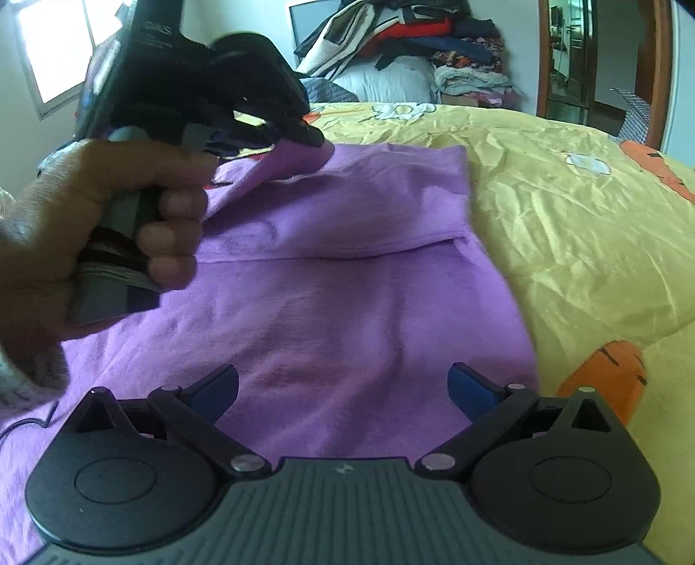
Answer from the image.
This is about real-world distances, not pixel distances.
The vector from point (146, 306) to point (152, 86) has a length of 104 mm.
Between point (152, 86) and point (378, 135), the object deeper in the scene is point (378, 135).
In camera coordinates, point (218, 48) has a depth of 123 mm.
